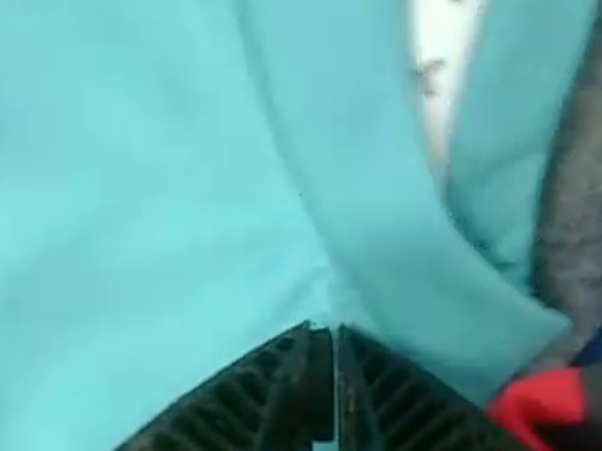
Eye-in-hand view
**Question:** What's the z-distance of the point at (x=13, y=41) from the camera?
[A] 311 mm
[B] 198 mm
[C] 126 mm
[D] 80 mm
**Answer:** [C] 126 mm

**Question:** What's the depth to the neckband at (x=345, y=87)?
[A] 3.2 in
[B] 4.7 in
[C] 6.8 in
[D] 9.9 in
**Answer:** [B] 4.7 in

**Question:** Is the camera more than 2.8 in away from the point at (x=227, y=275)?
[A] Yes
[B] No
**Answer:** [A] Yes

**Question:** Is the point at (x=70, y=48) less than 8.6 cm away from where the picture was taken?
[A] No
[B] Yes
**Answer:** [A] No

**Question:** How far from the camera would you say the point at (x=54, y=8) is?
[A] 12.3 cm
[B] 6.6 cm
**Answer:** [A] 12.3 cm

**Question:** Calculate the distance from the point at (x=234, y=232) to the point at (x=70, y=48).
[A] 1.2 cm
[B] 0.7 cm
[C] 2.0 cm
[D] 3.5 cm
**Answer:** [D] 3.5 cm

